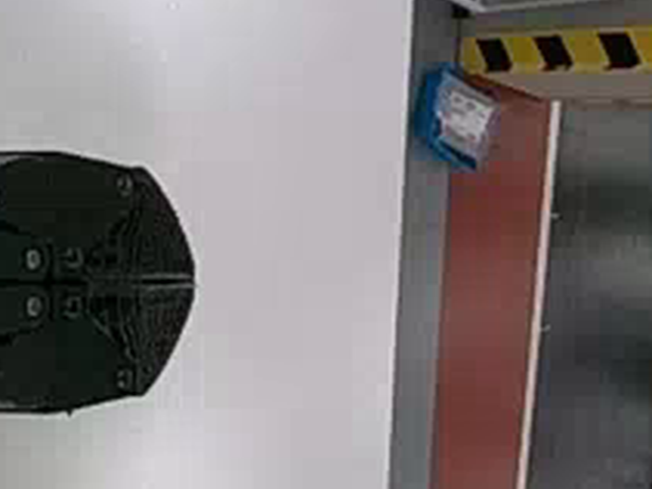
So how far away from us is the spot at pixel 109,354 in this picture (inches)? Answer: Roughly 6.3 inches.
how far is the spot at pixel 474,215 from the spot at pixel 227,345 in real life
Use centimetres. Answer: Roughly 215.8 centimetres.
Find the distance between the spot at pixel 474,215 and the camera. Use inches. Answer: Roughly 94.4 inches.
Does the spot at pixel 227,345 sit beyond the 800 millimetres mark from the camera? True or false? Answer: False.
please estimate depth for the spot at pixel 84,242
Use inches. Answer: Roughly 6.0 inches.
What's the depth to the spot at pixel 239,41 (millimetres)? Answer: Roughly 315 millimetres.
